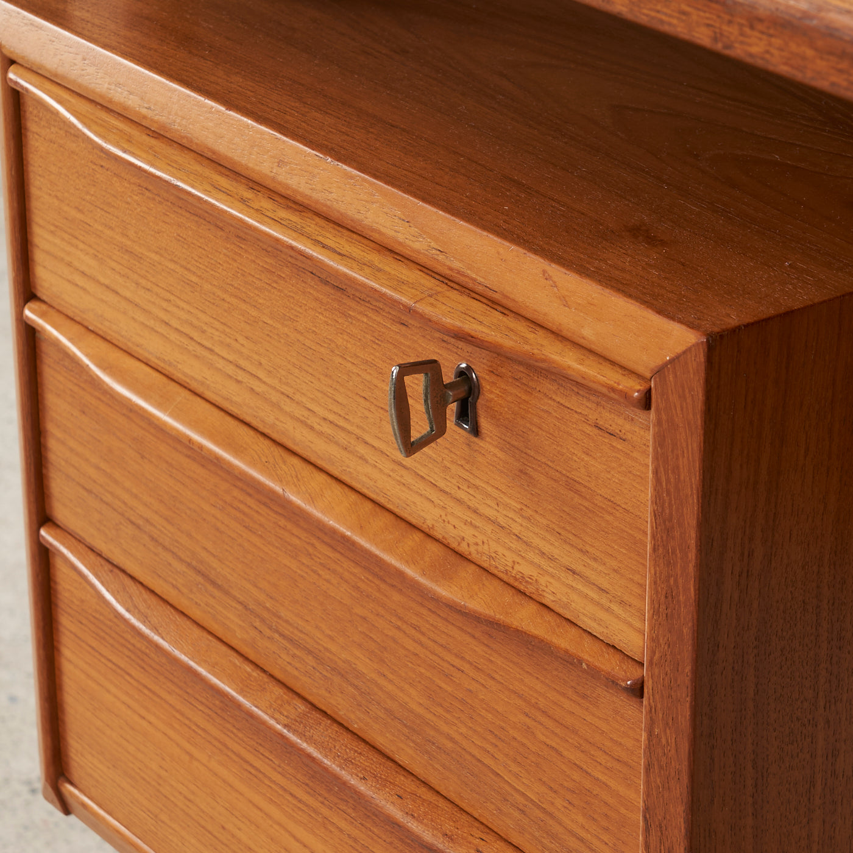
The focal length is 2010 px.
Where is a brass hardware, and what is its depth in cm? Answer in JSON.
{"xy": [432, 403], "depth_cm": 87.1}
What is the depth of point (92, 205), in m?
1.10
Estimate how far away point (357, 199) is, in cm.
90.0
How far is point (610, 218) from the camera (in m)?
0.86
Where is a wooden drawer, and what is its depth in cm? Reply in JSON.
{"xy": [339, 352], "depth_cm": 95.4}
